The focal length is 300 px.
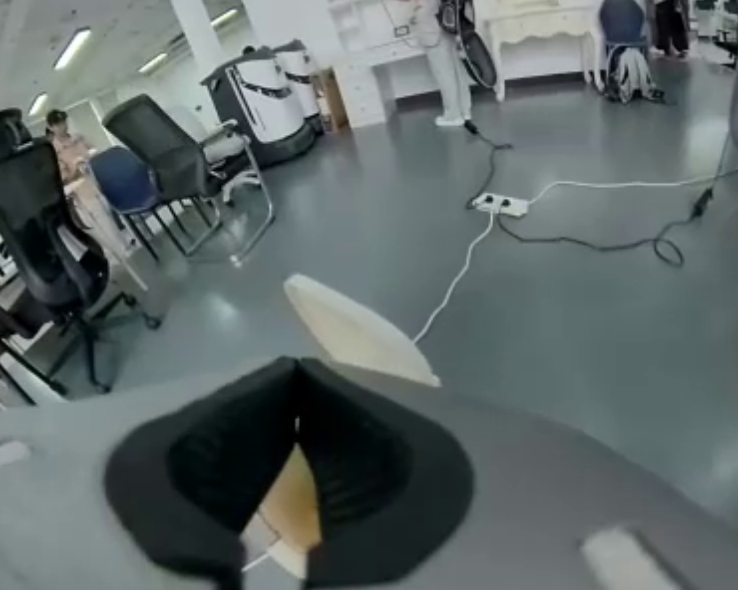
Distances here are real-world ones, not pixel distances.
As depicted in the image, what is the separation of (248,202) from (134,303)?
1.123 meters

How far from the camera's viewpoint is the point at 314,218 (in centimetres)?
170.6

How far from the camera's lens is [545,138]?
1723 mm

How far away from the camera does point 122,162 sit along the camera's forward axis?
1.471m

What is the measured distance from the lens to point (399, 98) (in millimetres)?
3072

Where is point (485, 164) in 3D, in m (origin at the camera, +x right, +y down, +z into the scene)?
(0.723, -0.733, 1.676)

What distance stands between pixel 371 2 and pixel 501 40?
4.527 ft

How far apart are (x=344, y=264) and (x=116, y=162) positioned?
1723mm

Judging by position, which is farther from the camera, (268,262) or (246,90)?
(246,90)

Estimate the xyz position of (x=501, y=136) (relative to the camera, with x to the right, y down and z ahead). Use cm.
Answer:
(97.5, -103.6, 188.9)

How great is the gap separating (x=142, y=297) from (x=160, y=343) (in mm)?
515

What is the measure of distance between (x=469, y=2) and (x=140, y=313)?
296.3 centimetres

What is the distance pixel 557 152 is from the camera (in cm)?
156.9

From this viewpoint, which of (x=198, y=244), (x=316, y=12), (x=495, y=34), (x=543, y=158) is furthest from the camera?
(x=316, y=12)

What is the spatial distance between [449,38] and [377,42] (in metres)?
1.199

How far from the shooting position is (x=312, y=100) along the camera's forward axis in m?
2.737

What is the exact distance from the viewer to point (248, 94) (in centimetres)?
207.9

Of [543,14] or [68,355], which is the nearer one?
[68,355]

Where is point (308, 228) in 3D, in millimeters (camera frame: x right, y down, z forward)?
(-336, -368, 1637)

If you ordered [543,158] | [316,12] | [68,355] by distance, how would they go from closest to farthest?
[68,355]
[543,158]
[316,12]

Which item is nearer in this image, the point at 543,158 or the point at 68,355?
the point at 68,355

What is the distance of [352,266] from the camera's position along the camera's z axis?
132.8cm

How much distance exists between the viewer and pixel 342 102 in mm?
2770
